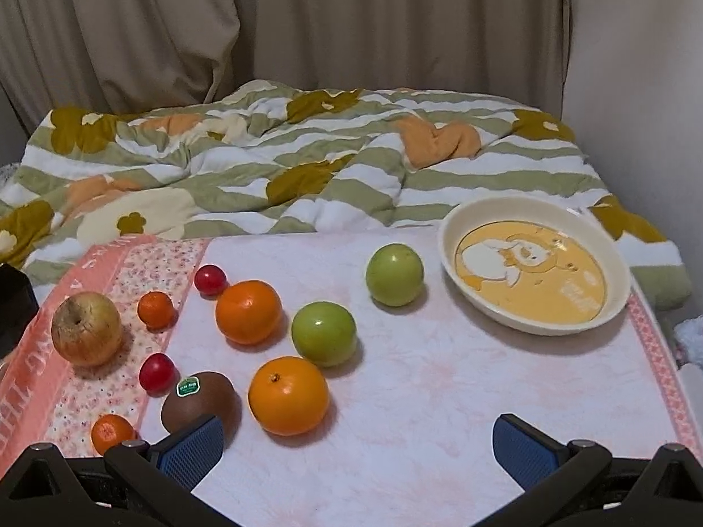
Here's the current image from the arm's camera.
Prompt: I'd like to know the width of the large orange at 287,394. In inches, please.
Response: About 2.2 in.

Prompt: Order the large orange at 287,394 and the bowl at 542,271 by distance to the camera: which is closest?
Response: The large orange.

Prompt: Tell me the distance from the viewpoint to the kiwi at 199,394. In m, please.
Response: About 0.289 m.

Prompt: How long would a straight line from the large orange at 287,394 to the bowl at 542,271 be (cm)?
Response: About 28.3 cm.

